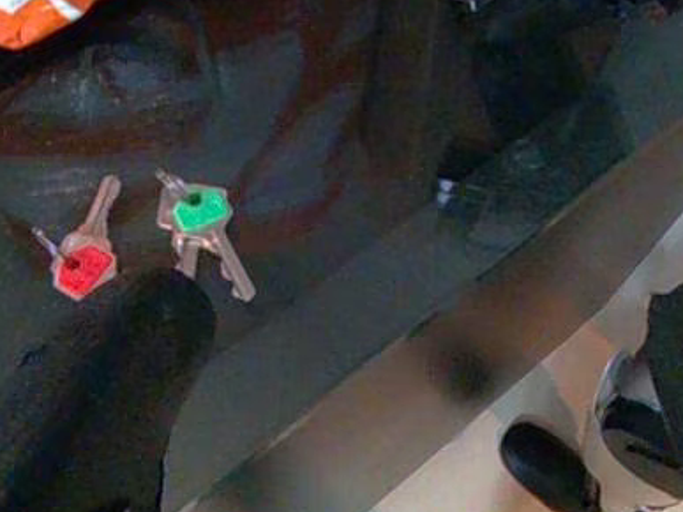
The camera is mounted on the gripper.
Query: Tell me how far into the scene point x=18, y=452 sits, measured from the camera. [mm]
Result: I'd say 62 millimeters.
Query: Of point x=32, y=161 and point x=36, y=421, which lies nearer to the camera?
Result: Point x=36, y=421, by the look of it.
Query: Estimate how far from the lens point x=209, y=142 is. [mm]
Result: It's 279 millimeters away.
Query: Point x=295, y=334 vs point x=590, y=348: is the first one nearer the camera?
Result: Yes.
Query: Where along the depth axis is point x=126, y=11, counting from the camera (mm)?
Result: That's 309 millimeters.
